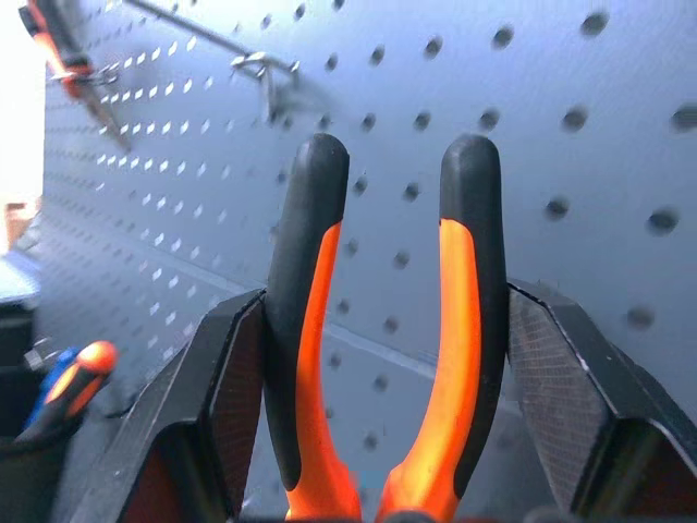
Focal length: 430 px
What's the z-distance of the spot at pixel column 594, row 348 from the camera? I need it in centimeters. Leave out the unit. 6.8
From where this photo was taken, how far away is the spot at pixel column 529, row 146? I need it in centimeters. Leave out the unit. 13.8
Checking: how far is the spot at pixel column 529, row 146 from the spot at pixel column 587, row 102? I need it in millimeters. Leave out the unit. 20
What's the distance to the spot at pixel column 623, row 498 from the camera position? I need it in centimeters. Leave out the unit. 6.2
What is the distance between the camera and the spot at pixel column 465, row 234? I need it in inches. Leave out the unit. 3.5
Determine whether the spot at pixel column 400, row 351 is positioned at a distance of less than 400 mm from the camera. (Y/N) Y.
